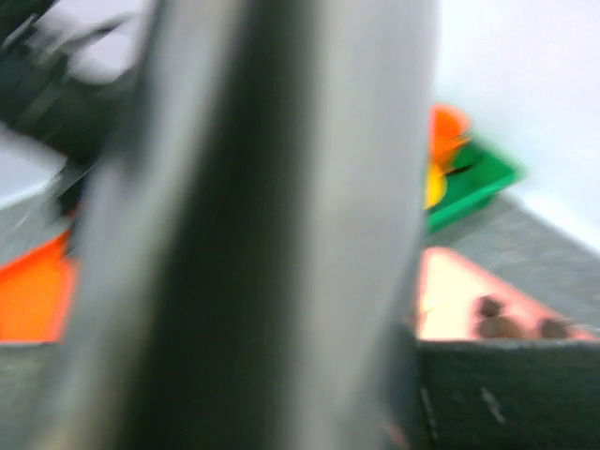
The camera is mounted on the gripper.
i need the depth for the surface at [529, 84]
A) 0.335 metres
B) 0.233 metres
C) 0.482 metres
C
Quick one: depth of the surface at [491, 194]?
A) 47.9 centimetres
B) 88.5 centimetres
A
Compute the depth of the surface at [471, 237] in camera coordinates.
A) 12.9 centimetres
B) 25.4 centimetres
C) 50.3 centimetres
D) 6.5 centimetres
C
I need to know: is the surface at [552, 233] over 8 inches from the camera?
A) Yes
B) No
A
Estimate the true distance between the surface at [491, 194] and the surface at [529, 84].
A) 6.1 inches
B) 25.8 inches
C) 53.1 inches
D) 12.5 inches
A
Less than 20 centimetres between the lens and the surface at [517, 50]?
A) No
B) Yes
A
